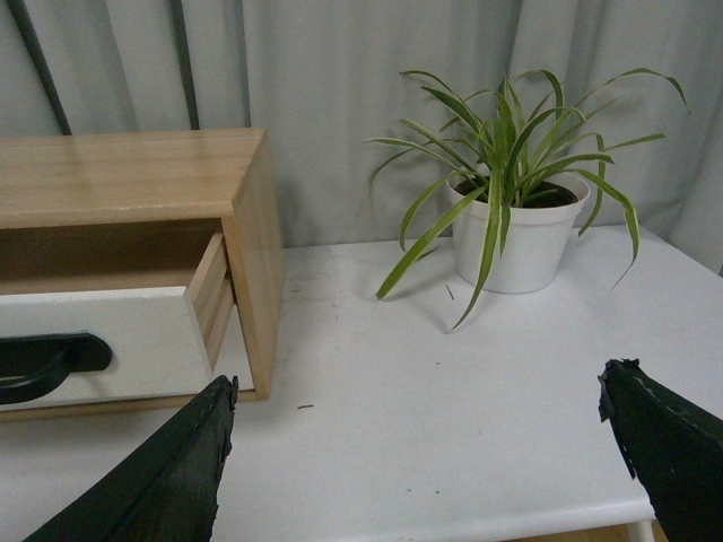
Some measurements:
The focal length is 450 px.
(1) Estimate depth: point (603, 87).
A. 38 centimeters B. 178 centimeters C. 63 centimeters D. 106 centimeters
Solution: C.
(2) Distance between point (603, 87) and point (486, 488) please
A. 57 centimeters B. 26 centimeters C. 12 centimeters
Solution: A.
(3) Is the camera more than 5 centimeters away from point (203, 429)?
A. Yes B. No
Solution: A.
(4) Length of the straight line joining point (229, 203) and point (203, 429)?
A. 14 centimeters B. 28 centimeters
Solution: B.
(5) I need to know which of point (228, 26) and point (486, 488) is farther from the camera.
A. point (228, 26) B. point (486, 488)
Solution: A.
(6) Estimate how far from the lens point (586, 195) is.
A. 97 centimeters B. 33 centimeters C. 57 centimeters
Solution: C.
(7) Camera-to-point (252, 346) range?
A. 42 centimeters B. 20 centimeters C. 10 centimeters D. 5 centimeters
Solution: A.
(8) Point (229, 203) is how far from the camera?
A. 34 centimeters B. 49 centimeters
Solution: A.
